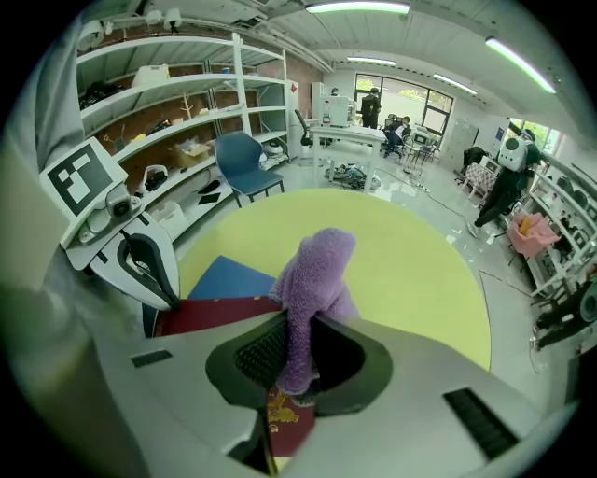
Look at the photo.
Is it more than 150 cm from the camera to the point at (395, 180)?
yep
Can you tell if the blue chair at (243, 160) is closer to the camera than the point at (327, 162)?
yep
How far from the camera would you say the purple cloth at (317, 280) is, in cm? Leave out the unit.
9.1
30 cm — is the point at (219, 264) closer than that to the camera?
yep
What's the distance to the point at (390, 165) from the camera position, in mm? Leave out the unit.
2705
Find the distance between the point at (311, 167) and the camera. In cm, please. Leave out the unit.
246.8
